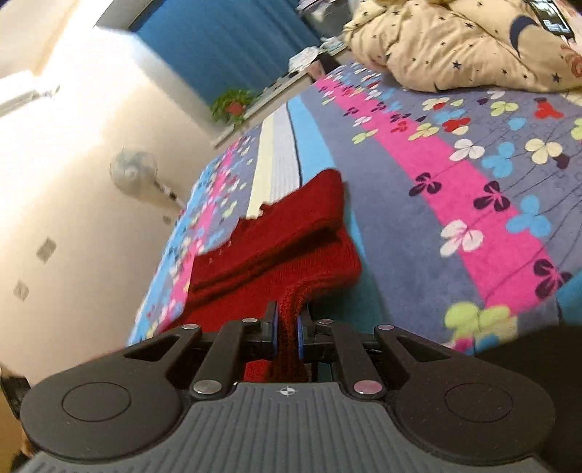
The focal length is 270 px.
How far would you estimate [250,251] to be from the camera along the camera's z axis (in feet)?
1.830

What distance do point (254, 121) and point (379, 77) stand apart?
1431mm

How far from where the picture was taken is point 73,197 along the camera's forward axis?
1.656 metres

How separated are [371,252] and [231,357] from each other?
0.366 meters

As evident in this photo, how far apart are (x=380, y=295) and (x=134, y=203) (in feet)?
8.041

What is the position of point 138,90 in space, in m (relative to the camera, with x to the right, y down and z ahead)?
(-1.335, -1.370, 1.876)

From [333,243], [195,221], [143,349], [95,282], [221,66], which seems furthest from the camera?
[221,66]

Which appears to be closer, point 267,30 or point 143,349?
point 143,349

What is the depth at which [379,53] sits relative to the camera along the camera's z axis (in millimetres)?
640

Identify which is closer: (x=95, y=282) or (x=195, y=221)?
(x=195, y=221)

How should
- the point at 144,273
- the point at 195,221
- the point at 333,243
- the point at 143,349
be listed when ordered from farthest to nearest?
the point at 144,273
the point at 195,221
the point at 333,243
the point at 143,349

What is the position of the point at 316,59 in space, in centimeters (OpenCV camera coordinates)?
(22.8, -148.5, 182.4)

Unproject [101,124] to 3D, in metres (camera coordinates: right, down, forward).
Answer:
(-1.814, -1.154, 2.002)

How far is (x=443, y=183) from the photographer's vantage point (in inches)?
15.30

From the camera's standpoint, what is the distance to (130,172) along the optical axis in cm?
201.0

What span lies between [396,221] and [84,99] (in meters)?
2.897

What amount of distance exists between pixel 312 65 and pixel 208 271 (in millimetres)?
1949

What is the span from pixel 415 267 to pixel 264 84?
276.0cm

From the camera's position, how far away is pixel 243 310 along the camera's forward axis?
47.1cm

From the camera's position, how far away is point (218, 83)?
246.0 cm

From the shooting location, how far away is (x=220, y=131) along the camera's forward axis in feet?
7.960

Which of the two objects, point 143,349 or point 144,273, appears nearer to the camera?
point 143,349

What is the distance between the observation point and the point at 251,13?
1.952 metres
